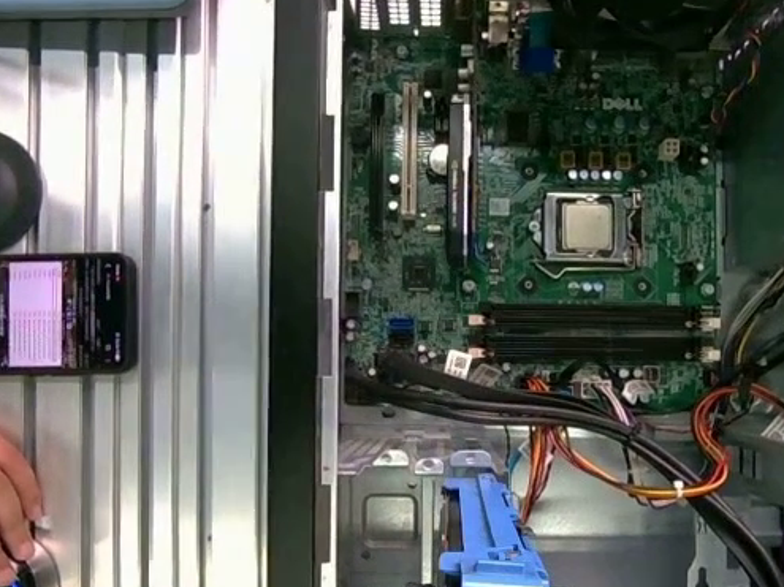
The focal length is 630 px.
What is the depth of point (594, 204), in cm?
40.5
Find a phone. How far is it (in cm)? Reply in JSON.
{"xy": [26, 314], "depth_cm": 40.8}
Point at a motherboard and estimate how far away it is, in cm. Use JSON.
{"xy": [532, 187], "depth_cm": 40.9}
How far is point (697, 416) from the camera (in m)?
0.38
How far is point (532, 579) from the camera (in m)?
0.14
